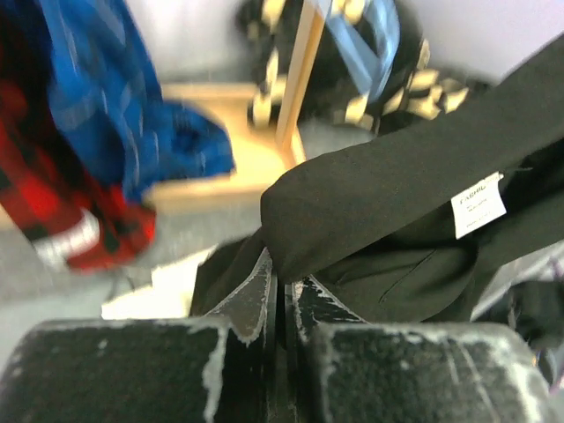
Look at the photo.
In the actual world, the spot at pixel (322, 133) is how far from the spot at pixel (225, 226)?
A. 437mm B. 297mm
B
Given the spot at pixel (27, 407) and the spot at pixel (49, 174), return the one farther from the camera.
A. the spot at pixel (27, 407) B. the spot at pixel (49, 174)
B
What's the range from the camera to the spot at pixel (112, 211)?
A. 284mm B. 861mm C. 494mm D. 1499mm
C
